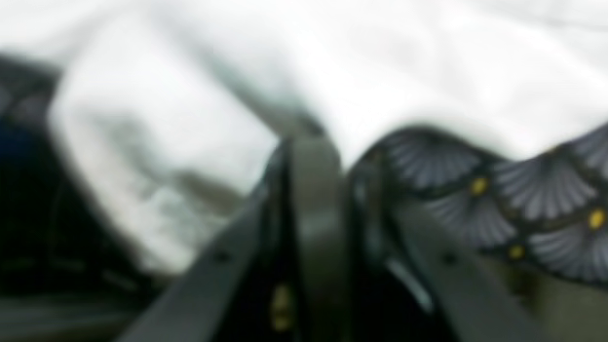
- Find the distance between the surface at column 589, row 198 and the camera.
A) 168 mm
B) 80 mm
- A
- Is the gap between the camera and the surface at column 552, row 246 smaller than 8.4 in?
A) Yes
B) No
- A
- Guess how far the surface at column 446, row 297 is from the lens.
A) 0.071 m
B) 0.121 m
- A
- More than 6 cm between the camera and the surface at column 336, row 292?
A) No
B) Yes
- B
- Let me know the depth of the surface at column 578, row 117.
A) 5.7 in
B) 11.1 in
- A
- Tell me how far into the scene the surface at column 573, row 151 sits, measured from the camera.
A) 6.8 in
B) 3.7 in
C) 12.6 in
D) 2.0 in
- A
